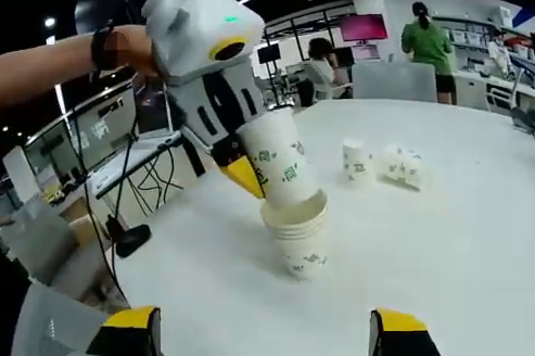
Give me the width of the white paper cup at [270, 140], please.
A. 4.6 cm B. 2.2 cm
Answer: A
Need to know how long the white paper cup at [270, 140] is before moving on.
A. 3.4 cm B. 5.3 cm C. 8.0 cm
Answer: C
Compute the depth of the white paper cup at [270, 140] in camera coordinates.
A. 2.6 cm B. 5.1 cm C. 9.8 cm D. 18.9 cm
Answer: D
